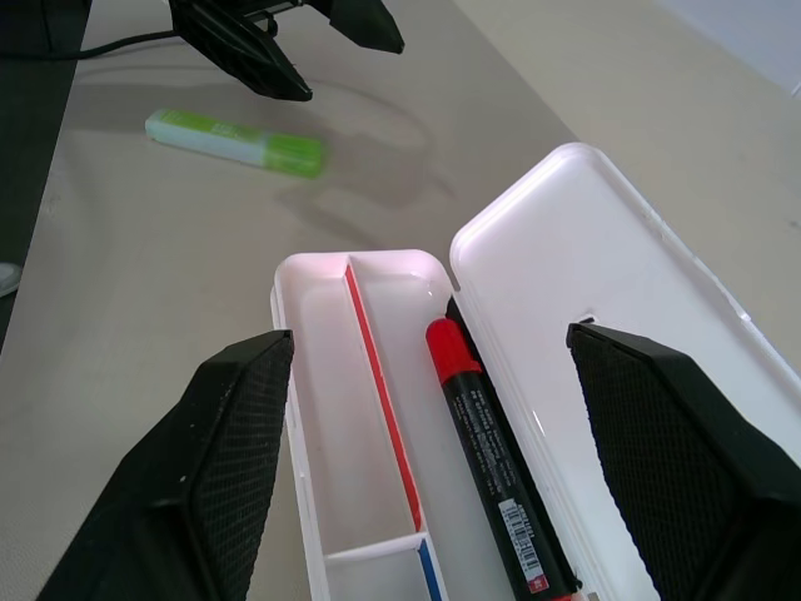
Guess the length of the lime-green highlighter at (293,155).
The length of the lime-green highlighter at (293,155) is about 0.113 m.
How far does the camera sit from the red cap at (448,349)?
The z-distance from the camera to the red cap at (448,349) is 0.232 m.
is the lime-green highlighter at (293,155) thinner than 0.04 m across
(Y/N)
Y.
